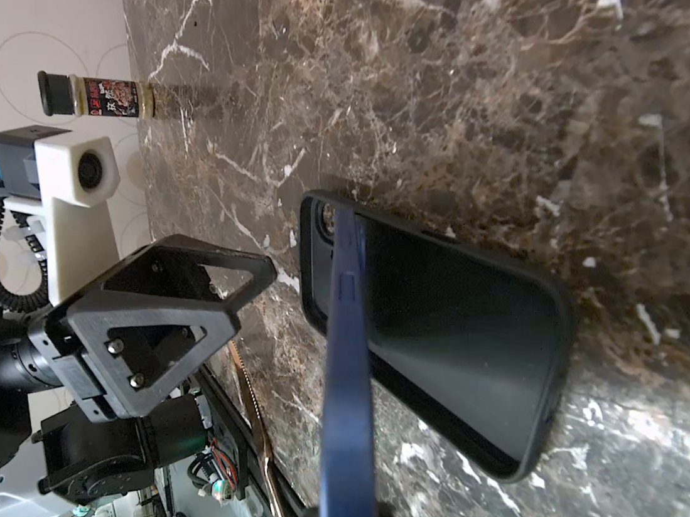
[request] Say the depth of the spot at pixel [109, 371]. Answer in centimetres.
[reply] 21.8 cm
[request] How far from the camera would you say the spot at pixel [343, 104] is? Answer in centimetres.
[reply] 20.6 cm
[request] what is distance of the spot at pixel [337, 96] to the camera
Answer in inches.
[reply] 8.2 in
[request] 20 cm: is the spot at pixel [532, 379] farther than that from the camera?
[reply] nope
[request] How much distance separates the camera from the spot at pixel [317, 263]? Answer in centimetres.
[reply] 23.8 cm
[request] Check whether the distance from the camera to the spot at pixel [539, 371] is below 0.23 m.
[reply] yep
